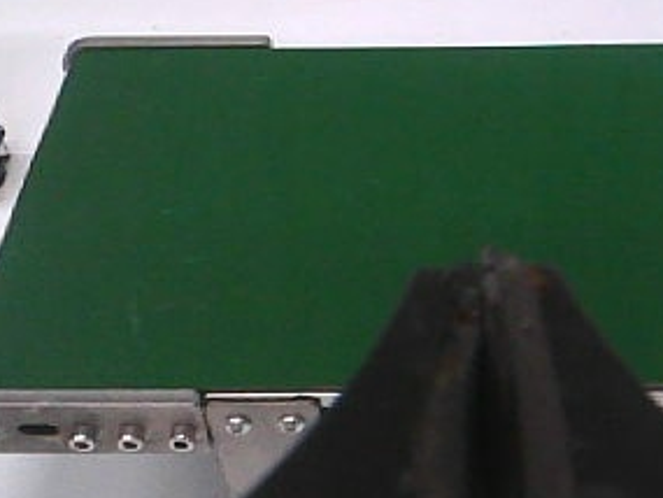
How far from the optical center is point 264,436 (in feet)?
1.175

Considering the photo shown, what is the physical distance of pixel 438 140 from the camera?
1.320ft

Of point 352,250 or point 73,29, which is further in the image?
point 73,29

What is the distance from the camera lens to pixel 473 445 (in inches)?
3.73

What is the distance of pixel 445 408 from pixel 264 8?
488mm

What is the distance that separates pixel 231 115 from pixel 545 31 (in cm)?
18.5

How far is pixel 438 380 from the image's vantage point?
94 millimetres

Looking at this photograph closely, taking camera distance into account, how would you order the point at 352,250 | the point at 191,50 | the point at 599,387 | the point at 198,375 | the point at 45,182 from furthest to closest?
the point at 191,50
the point at 45,182
the point at 352,250
the point at 198,375
the point at 599,387

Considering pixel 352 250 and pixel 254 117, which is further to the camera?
pixel 254 117

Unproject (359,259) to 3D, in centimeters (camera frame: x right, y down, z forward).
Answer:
(0.9, 0.3, 37.4)

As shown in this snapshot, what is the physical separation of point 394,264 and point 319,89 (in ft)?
0.283

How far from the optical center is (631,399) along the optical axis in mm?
88

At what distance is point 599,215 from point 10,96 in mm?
291

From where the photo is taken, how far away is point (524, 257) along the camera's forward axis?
366 mm

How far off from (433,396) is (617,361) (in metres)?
0.016

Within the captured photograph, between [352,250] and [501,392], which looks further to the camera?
[352,250]

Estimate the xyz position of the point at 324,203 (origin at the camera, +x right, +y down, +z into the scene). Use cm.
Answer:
(-0.2, -1.5, 39.0)

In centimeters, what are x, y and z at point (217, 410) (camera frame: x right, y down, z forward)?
(-3.2, 4.6, 35.1)

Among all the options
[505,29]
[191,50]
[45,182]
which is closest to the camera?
[45,182]

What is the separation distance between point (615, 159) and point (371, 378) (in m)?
0.311

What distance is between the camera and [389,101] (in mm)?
417

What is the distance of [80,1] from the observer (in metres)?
0.574

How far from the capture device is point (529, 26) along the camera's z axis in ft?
1.752
